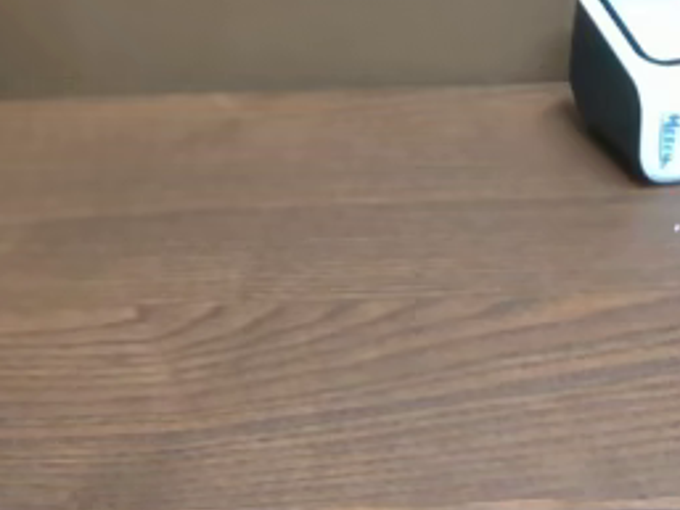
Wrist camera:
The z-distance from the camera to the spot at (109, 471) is thirty-two centimetres.
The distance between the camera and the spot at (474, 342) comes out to thirty-eight centimetres.
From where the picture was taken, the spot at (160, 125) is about fifty-seven centimetres away.
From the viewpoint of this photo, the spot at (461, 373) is thirty-six centimetres away.
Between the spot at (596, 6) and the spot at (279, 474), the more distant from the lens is the spot at (596, 6).
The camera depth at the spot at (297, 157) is fifty-three centimetres.
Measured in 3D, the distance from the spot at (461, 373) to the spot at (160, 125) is thirty centimetres.
